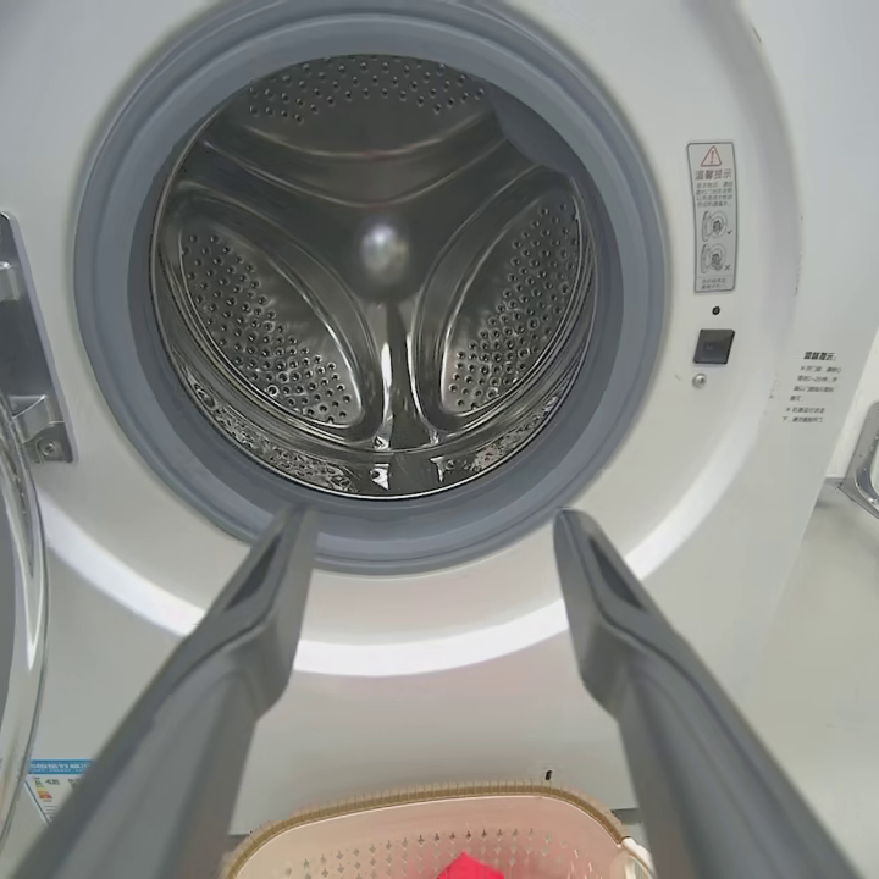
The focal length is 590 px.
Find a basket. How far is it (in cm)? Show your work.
Pixel: (535, 831)
Edges: (258, 830), (623, 830)
Span in pixels = 623 - 258 = 365 px
Physical span ≈ 24.1 cm
Depth = focal length · physical span / span in pixels = 590 · 24.1 / 365 = 39.0 cm
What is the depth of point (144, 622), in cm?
37.7
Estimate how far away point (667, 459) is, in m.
0.380
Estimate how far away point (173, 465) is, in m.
0.354
